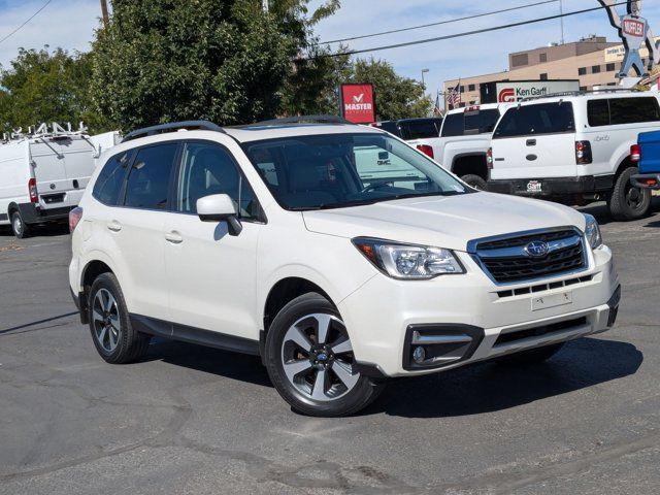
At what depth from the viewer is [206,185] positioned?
7004mm

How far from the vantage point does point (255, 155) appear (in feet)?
21.9

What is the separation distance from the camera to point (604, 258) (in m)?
6.06

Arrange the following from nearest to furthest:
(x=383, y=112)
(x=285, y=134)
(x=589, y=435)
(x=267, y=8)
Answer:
1. (x=589, y=435)
2. (x=285, y=134)
3. (x=267, y=8)
4. (x=383, y=112)

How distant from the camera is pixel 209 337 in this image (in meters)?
6.80

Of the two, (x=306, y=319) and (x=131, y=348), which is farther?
(x=131, y=348)

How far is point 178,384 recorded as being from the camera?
731cm

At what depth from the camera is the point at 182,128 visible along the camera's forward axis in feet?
26.5

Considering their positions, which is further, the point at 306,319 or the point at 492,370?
the point at 492,370

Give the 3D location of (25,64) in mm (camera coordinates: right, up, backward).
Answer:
(-16142, 9696, -52656)

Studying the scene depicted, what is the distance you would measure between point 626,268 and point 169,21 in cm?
1605

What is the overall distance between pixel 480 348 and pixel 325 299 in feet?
3.13

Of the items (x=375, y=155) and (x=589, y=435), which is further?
(x=375, y=155)

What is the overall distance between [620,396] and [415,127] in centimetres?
2040

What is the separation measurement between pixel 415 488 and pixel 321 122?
3.63 metres

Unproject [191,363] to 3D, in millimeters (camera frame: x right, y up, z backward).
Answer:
(-1122, -938, -8039)

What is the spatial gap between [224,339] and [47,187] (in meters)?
18.5

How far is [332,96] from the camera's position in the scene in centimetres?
5300

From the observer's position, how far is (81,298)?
8359 mm

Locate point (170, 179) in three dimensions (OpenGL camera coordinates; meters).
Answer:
(-1.17, 0.50, -7.32)

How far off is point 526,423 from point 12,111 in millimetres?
48884

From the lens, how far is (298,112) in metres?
33.5

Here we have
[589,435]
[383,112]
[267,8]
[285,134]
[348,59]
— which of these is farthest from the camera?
[383,112]
